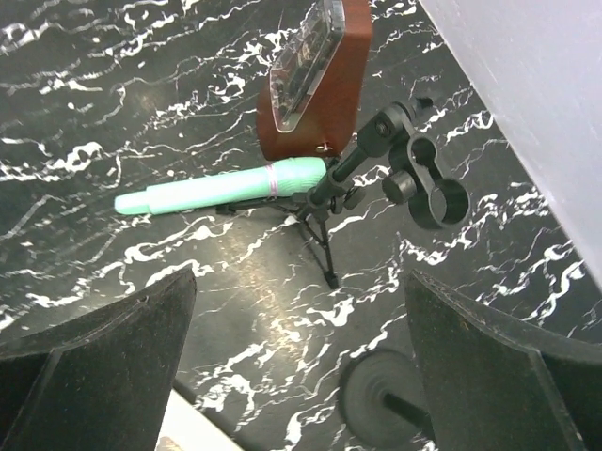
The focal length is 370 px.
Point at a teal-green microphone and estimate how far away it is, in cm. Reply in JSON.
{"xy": [222, 188], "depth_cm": 40.9}
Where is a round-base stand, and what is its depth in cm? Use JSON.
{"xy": [381, 399], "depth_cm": 41.7}
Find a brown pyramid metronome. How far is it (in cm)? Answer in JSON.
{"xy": [315, 79], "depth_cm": 33.4}
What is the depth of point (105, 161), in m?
0.419
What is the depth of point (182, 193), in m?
0.400
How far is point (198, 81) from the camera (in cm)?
45.9
